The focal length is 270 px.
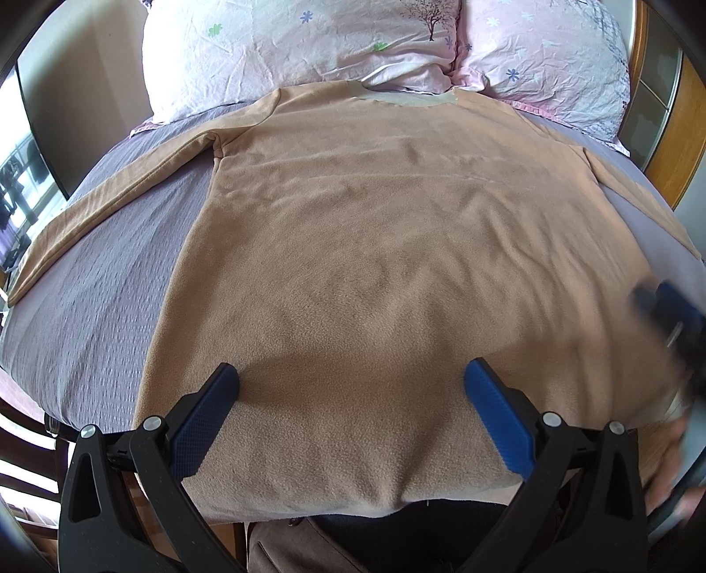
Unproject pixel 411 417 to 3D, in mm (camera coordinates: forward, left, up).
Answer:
(102, -26, -55)

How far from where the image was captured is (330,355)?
120mm

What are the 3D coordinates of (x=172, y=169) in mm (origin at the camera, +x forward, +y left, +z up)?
(220, 184, 121)

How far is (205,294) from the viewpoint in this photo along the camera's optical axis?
142 mm

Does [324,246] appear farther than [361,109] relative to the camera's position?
No

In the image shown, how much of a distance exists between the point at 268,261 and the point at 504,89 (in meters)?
0.464

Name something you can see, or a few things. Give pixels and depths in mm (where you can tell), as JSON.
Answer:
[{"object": "grey bed sheet", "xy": [84, 318]}, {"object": "tan long-sleeved fleece shirt", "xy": [375, 247], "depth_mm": 153}]

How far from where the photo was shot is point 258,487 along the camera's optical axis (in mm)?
86

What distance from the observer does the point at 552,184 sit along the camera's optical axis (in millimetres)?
192

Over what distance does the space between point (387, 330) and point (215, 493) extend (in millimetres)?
113

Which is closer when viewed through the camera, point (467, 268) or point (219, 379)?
point (219, 379)

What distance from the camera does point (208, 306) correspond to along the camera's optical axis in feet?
0.453

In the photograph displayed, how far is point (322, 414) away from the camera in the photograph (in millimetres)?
105

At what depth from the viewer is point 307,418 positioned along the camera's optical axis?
10.4 centimetres

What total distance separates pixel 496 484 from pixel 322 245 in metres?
0.155

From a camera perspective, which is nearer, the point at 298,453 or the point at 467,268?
the point at 298,453

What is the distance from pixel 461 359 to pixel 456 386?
0.013 meters

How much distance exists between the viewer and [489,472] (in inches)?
3.30
